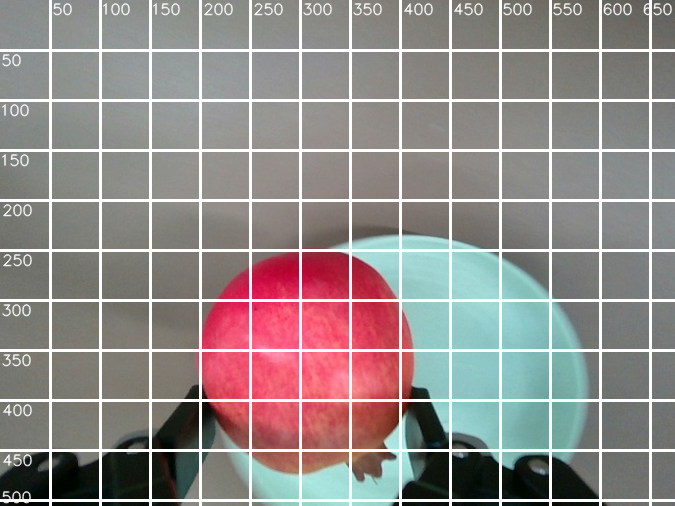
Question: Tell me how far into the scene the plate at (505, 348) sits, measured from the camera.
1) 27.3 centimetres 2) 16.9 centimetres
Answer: 1

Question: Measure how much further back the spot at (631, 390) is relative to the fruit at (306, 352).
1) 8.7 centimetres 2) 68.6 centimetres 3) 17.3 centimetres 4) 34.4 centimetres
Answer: 3

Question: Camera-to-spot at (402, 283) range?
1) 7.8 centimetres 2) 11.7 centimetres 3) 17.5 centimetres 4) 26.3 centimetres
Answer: 4

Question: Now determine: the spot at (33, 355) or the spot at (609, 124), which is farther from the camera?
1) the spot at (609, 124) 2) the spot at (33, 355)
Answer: 2

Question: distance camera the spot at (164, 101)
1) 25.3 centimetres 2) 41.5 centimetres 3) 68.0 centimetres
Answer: 1

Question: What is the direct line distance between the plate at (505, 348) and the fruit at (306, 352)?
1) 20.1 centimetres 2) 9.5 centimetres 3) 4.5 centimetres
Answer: 1

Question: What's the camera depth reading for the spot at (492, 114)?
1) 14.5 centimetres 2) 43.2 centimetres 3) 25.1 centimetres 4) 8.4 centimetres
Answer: 3

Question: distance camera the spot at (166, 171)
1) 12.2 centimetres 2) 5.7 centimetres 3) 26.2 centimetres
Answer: 3

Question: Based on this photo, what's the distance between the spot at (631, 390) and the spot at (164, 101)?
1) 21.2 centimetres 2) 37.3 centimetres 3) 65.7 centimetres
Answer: 2

